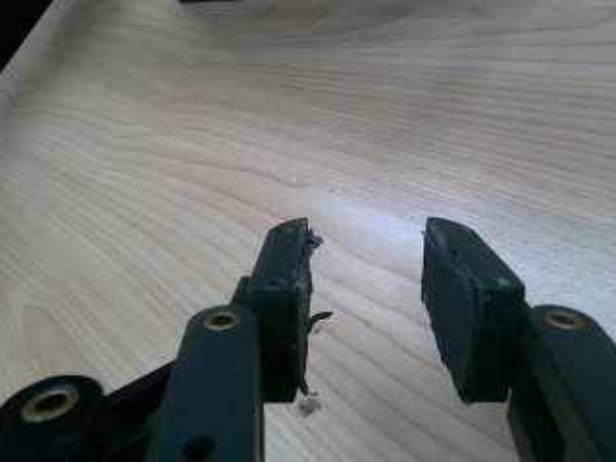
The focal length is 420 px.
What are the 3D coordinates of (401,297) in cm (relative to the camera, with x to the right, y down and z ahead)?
(3.1, 2.2, 13.8)

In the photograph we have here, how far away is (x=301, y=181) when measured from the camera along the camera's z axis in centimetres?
18.2

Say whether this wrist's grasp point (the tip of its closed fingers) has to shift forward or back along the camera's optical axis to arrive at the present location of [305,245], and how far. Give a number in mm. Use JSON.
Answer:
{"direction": "back", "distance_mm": 20}

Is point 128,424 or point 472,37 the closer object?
point 128,424

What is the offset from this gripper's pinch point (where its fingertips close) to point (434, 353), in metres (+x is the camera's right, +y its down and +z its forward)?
(0.023, 0.031, 0.014)

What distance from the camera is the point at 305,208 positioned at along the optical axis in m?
0.17

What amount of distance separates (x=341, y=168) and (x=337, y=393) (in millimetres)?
87

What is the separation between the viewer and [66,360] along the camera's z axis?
21.8cm

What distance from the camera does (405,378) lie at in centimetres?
12.7

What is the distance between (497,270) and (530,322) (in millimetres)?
10

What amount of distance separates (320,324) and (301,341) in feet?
0.24

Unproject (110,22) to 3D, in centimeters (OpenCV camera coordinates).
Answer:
(-17.0, -18.1, 37.2)

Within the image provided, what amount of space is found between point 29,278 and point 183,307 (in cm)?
14.3

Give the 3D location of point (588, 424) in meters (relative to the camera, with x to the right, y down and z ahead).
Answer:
(0.034, 0.023, 0.048)

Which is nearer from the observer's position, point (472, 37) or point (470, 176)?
point (470, 176)

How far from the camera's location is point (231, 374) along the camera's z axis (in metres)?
0.06

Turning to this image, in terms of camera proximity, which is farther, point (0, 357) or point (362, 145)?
point (0, 357)

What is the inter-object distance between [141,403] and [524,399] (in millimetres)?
62

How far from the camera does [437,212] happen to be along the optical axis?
0.468 ft

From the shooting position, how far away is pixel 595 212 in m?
0.12

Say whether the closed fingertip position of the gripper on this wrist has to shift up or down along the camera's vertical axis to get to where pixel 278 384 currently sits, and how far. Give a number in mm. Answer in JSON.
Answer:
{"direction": "down", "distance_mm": 22}

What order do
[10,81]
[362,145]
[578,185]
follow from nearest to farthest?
[578,185], [362,145], [10,81]

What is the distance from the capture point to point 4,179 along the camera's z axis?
0.35 metres

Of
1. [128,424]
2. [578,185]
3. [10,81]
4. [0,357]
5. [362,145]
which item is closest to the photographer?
[128,424]

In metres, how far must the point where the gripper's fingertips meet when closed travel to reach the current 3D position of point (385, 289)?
0.04

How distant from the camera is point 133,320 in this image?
0.20 m

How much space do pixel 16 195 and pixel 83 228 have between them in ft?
0.37
